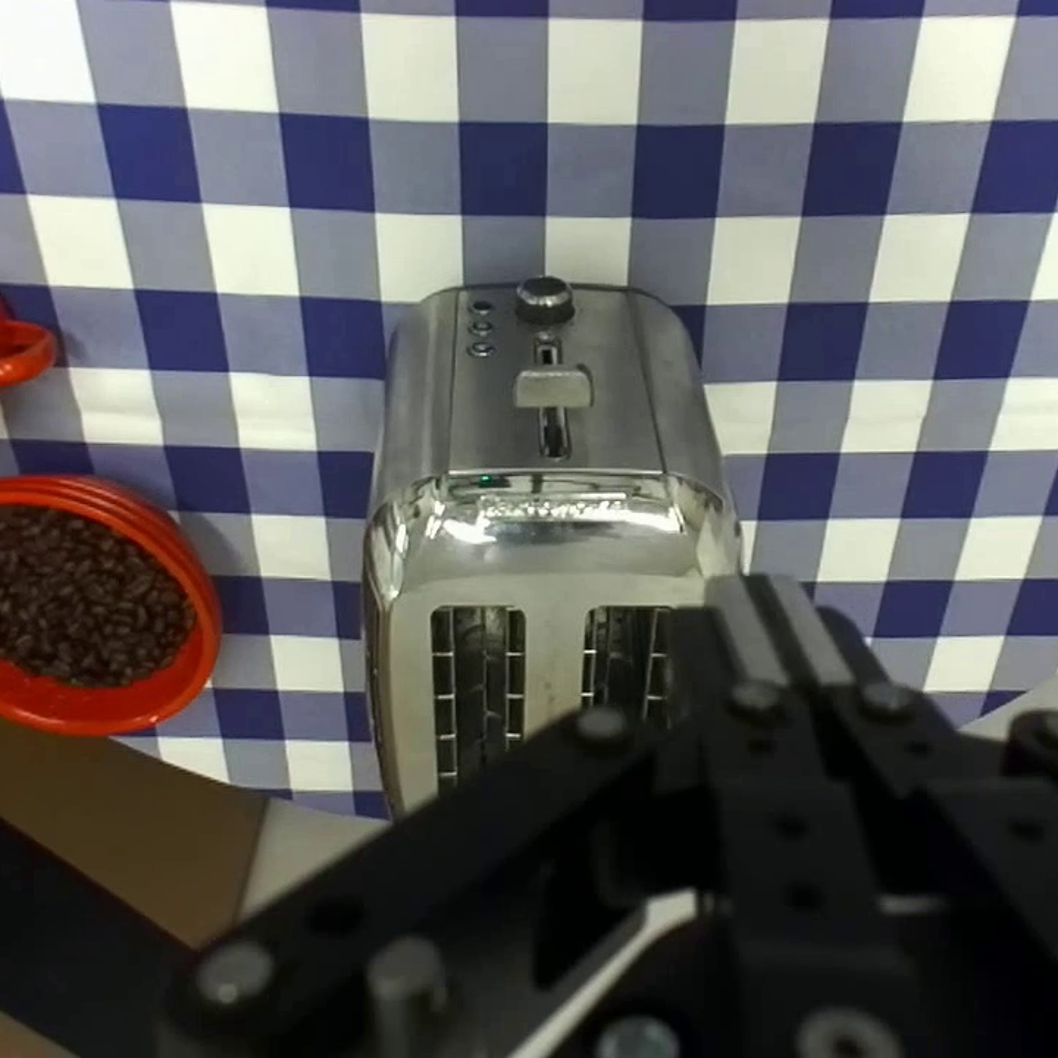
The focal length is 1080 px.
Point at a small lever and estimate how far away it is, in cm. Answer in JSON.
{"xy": [553, 387], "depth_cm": 39.8}
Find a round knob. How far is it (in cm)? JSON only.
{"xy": [544, 299], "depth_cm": 47.1}
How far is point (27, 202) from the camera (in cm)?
50.5
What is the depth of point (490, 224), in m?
0.511
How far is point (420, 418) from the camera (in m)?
0.433
